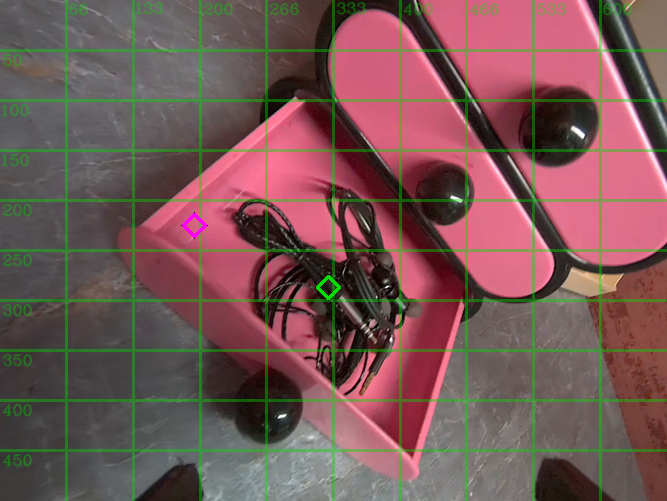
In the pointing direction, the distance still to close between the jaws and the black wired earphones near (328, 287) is 11.2 centimeters.
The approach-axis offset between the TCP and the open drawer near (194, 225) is 10.7 centimeters.
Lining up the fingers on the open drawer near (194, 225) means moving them 8.7 centimeters left and 2.9 centimeters up.
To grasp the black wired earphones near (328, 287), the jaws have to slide left.
